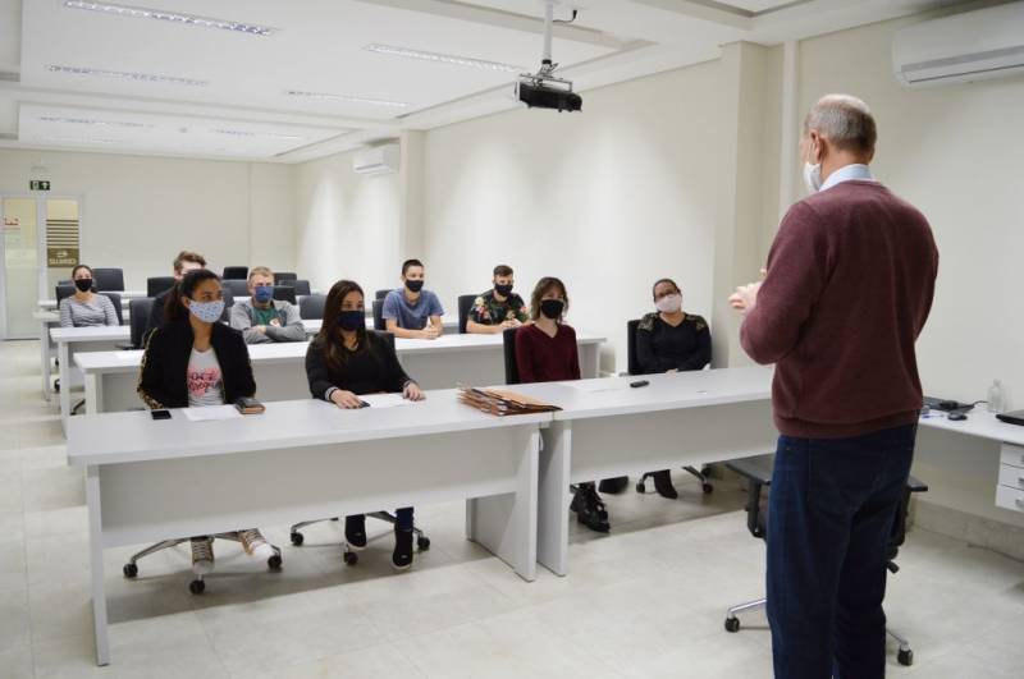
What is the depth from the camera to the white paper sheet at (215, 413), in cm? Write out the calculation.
Edge pixels: (182, 415), (239, 411)
Actual span across the line of sight ≈ 23.3 cm
Span in the image = √((239 − 182)² + (415 − 411)²) = 57 px
Focal length ≈ 840 px
Depth = focal length × actual span ÷ span in the image = 840 × 23.3 ÷ 57 = 343.4 cm
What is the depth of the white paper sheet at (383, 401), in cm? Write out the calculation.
Edge pixels: (366, 403), (413, 401)
Actual span across the line of sight ≈ 20.8 cm
Span in the image = √((413 − 366)² + (403 − 401)²) = 47 px
Depth = focal length × actual span ÷ span in the image = 840 × 20.8 ÷ 47 = 371.7 cm
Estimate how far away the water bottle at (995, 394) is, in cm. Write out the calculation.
Edge pixels: (995, 379), (996, 413)
Actual span across the line of sight ≈ 17.0 cm
Span in the image = √((996 − 995)² + (413 − 379)²) = 34 px
Depth = focal length × actual span ÷ span in the image = 840 × 17.0 ÷ 34 = 420.0 cm
